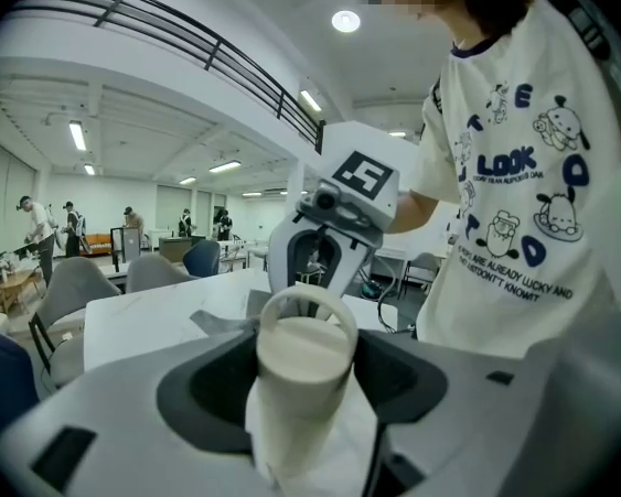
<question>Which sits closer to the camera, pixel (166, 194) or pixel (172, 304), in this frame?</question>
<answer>pixel (172, 304)</answer>
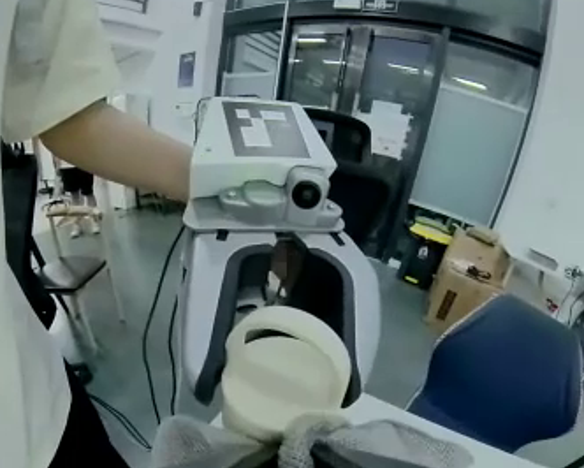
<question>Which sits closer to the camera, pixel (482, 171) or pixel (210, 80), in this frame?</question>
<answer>pixel (482, 171)</answer>
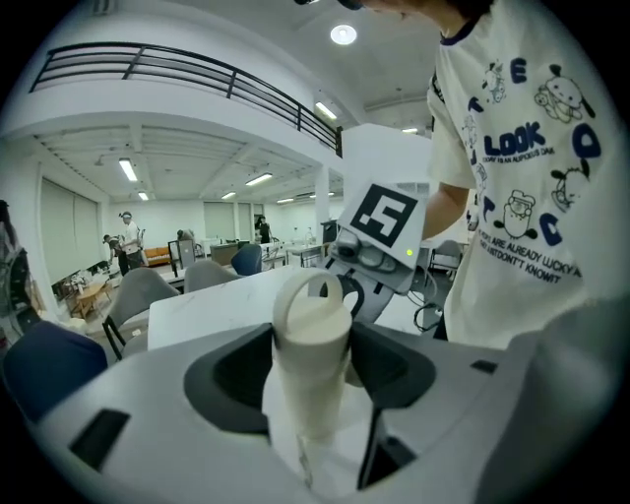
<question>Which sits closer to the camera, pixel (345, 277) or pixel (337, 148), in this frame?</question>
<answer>pixel (345, 277)</answer>
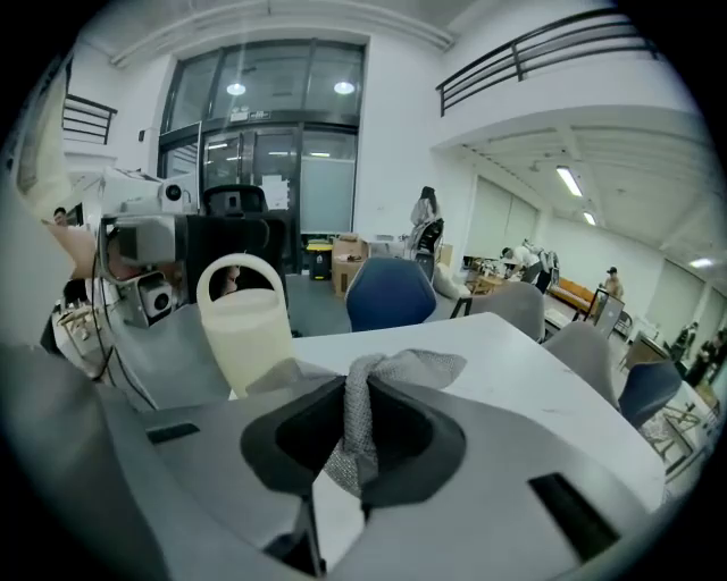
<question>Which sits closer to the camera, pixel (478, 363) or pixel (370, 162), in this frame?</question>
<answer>pixel (478, 363)</answer>
